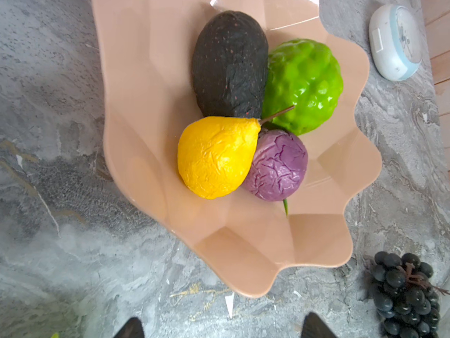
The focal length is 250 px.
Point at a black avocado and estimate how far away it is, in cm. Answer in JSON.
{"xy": [230, 55], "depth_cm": 16.9}
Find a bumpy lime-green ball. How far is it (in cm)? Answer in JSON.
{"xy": [304, 83], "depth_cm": 18.4}
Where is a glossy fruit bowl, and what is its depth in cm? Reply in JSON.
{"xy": [157, 0], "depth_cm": 16.3}
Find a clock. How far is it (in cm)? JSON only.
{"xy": [395, 35], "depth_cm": 35.4}
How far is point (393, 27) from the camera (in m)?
0.35
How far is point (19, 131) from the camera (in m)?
0.15
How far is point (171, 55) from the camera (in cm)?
18.6
